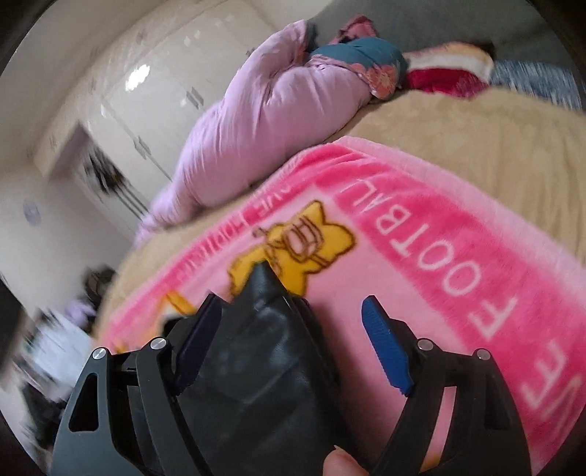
[request] Please estimate how far the blanket located at 440,275 lies from the surface at 338,324. (Unit: mm)
[reply] 107mm.
[request] which is nearer, the blanket located at 440,275 or the surface at 338,324
[reply] The blanket located at 440,275.
[request] What's the depth of the surface at 419,254 in this frame, in mm?
[reply] 198mm.
[request] Distance of the surface at 173,261 from camera < 300mm?
[reply] No.
[request] What's the depth of the surface at 362,396 in this frame, in mm?
[reply] 140mm.
[request] Can you tell how far the surface at 407,368 is from the camera, in mm?
[reply] 61mm.
